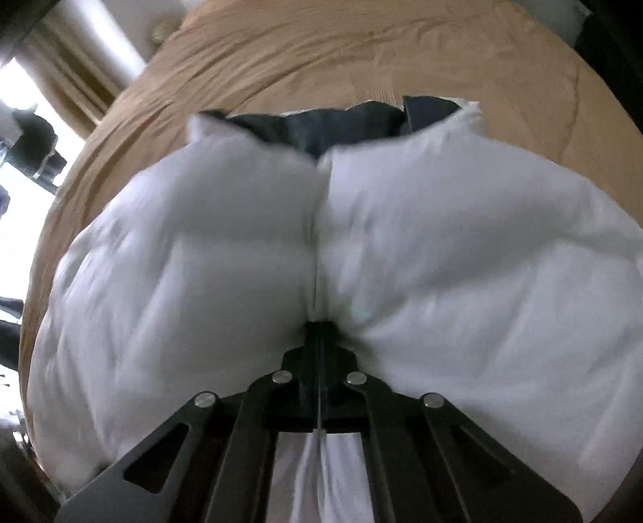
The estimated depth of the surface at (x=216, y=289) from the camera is 10.6 centimetres.
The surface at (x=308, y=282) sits 12.0 centimetres from the camera.
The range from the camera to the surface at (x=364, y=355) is 11.2 centimetres.
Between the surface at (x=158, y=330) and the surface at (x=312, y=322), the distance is 7.7 centimetres.
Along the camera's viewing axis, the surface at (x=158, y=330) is 9.9 centimetres out.
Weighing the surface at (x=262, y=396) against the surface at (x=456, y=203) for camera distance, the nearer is the surface at (x=262, y=396).
